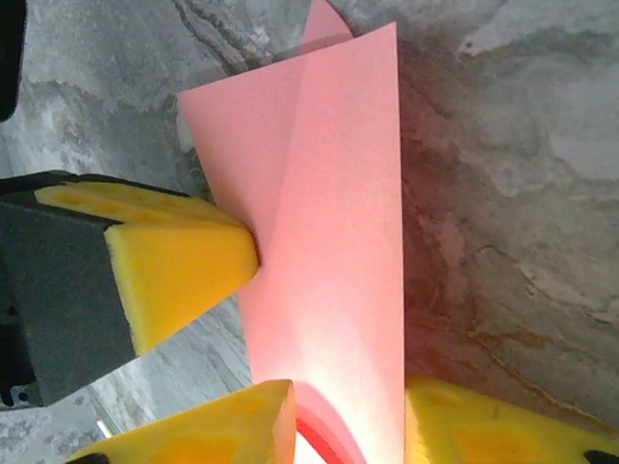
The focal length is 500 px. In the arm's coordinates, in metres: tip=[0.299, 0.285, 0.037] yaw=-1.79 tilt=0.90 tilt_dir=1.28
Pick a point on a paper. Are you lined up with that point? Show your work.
Paper: pixel (297, 136)
Where the gripper would land if lowered straight down: (405, 363)
Offset right in the picture: about -0.035 m
Offset up in the picture: about 0.041 m
Picture right, in the arm's axes = (cos(yaw), sin(yaw)) = (cos(-1.79), sin(-1.79)) = (-0.217, -0.976)
Picture up, in the arm's axes = (-sin(yaw), cos(yaw)) = (0.976, -0.217)
Move = offset right * picture right + offset up * picture up = -0.035 * (-0.217, -0.976) + 0.041 * (0.976, -0.217) = (0.048, 0.025) m
New position = tip + move = (0.299, 0.285) + (0.048, 0.025) = (0.347, 0.310) m
Length of the move = sqrt(0.048^2 + 0.025^2) = 0.054 m
Lined up (within 0.02 m)? 0.054 >= 0.02, so no
